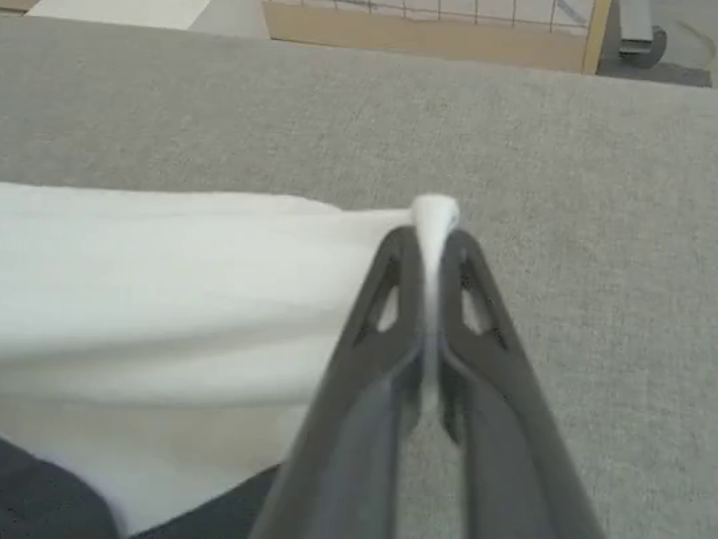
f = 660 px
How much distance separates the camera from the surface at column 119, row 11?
78 centimeters
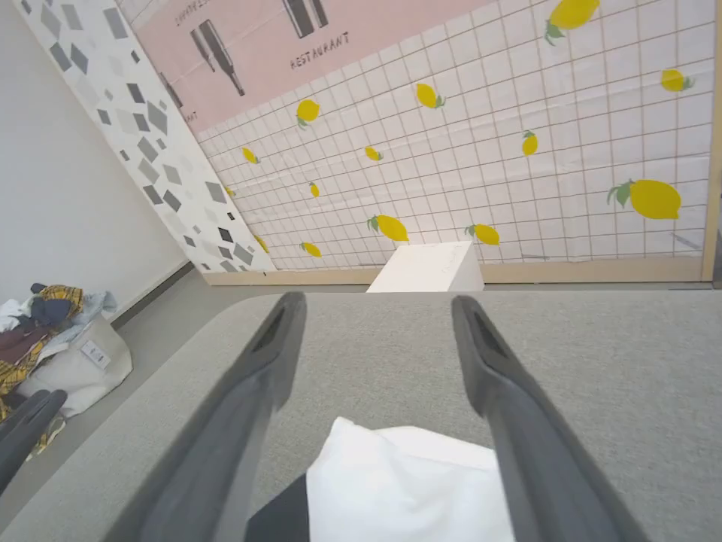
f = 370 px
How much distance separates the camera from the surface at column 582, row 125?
67 centimeters
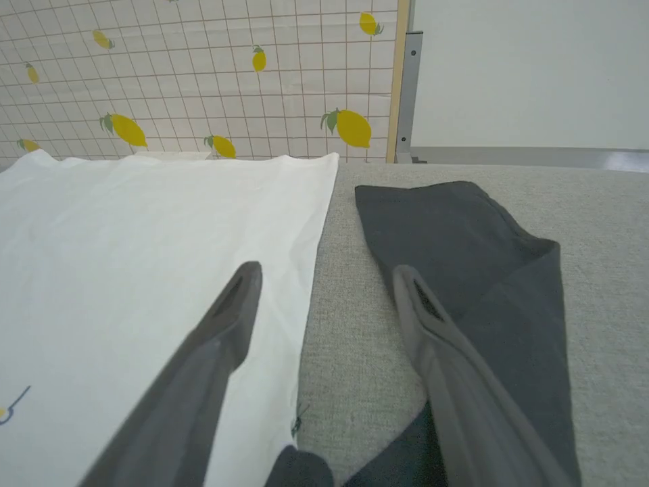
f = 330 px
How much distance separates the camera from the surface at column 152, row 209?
26 centimeters
